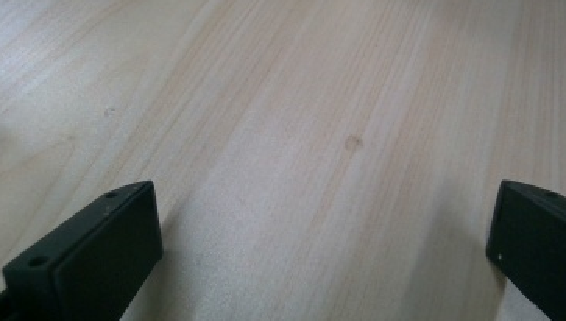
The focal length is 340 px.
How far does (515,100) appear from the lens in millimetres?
119

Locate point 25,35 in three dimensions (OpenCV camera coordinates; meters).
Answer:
(-0.103, -0.050, 0.139)

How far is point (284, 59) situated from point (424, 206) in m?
0.073

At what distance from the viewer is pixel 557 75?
12.4cm

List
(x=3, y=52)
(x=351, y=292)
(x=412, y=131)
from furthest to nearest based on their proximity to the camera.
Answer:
(x=3, y=52), (x=412, y=131), (x=351, y=292)

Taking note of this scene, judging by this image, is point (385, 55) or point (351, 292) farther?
point (385, 55)

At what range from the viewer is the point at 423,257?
93 millimetres

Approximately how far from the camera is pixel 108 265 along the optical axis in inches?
2.57

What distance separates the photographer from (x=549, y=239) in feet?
0.218

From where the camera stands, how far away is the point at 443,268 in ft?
0.299

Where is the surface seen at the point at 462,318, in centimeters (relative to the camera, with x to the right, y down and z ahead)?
(4.7, 4.1, 8.5)

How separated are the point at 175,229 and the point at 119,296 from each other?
0.031m

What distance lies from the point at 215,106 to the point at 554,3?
0.150m

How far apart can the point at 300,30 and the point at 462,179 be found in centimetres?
8.3

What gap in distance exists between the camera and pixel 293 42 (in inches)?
5.28

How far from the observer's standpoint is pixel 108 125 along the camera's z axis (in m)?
0.117

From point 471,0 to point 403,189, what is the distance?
0.327 ft

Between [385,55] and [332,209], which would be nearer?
[332,209]

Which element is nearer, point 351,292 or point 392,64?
point 351,292

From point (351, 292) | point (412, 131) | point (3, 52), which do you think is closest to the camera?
point (351, 292)

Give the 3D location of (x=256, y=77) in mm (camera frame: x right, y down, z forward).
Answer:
(-10, -31, 126)

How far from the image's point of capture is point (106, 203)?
0.072 meters

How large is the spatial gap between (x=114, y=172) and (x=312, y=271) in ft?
0.226
